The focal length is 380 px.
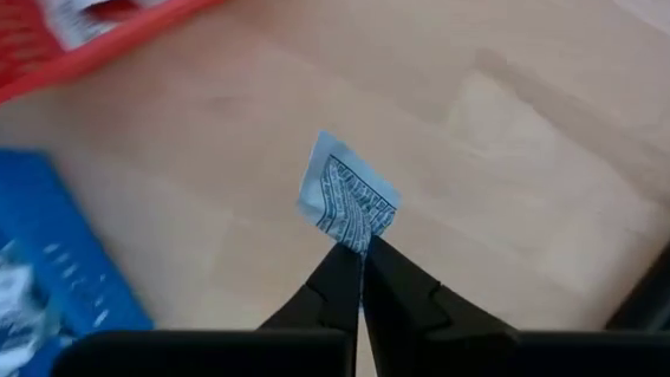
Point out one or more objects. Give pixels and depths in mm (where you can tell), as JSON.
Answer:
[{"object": "matt pale wooden desk", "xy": [529, 148], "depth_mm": 215}, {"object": "printed paper packet", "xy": [347, 201]}]

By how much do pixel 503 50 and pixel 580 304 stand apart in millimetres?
162

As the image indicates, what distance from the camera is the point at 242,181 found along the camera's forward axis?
213mm

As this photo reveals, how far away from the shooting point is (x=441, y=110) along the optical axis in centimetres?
20.7

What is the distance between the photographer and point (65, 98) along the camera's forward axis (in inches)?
7.79

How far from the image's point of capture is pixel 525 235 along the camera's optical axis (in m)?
0.228

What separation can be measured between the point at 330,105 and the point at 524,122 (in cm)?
10.6

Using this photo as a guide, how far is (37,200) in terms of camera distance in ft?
0.588

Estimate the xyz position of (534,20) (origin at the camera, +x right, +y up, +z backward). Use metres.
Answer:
(0.102, 0.086, -0.197)

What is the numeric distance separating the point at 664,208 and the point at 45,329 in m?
0.363

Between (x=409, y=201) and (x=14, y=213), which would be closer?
(x=14, y=213)

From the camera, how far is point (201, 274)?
8.90 inches

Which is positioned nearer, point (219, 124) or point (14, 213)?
point (14, 213)

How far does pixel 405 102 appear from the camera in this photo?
8.09 inches

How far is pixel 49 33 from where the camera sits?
18.4 centimetres

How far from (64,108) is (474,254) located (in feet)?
0.804

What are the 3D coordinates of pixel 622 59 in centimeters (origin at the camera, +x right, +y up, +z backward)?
(15.0, 6.7, -20.4)

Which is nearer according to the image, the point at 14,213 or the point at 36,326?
the point at 14,213
